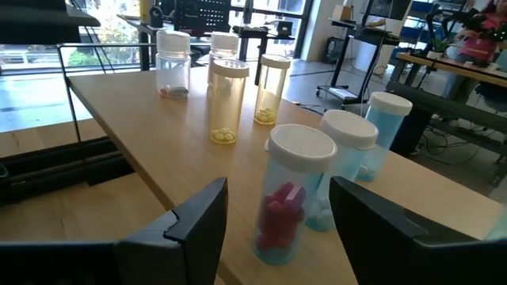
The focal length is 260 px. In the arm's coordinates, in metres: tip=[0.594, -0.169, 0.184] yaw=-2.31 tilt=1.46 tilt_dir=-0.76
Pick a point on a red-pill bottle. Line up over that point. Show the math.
Red-pill bottle: pixel (289, 194)
Spot straight below the gripper: (283, 185)
Gap right in the image: about 0.001 m
Gap up in the image: about -0.011 m
Image right, in the arm's axes = (cos(yaw), sin(yaw)) = (cos(-2.31), sin(-2.31)) = (-0.674, -0.739)
Image up, in the arm's axes = (-sin(yaw), cos(yaw)) = (0.739, -0.674)
Move = gap right * image right + gap up * image up = 0.001 * (-0.674, -0.739) + (-0.011) * (0.739, -0.674) = (-0.009, 0.007) m
Goal = tip + move = (0.594, -0.169) + (-0.009, 0.007) = (0.585, -0.162) m
Distance to move = sqrt((-0.009)^2 + 0.007^2) = 0.011 m
Lined up already (within 0.02 m)? 0.011 < 0.02, so yes
